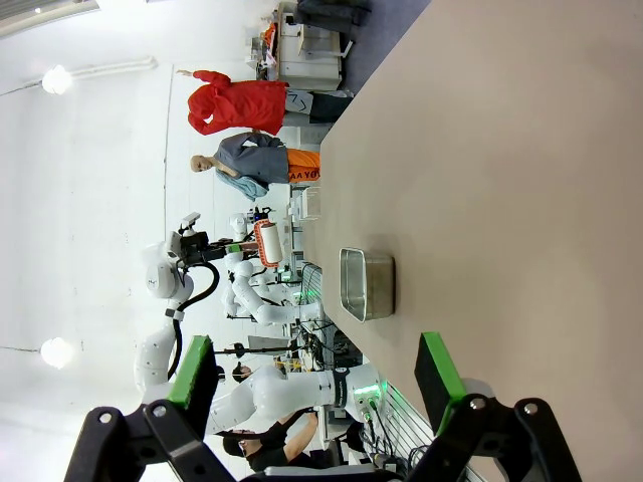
(1) Checking: how far is the pan located at x=367, y=284 from my camera right now? Round it.
Solution: Approx. 0.58 meters
(2) Checking: how far is the table located at x=502, y=151 from my camera right now? Round it.
Solution: Approx. 0.32 meters
(3) Determine whether point x=150, y=32 or point x=448, y=306 is closer to the camera.
Solution: Point x=448, y=306
(4) Which one is less deep in the scene, point x=400, y=243 or point x=566, y=226?
Solution: Point x=566, y=226
(5) the camera and point x=101, y=266 less than 3 meters apart? Yes or no?
Solution: No
(6) How far is point x=147, y=151 from where the picture was taken? Round it.
Solution: Approx. 4.04 meters
